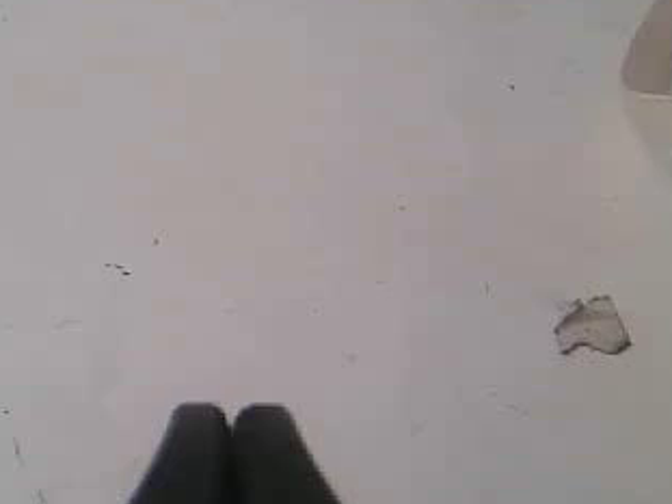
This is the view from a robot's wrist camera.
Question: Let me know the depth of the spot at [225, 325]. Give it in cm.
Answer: 31.4 centimetres

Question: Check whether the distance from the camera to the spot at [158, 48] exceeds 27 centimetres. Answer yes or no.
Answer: yes

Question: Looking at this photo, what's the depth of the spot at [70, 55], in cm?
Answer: 40.6 centimetres

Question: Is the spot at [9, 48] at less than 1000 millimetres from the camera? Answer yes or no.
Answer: yes

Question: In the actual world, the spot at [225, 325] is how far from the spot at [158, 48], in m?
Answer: 0.146 metres

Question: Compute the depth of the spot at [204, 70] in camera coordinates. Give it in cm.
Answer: 40.3 centimetres

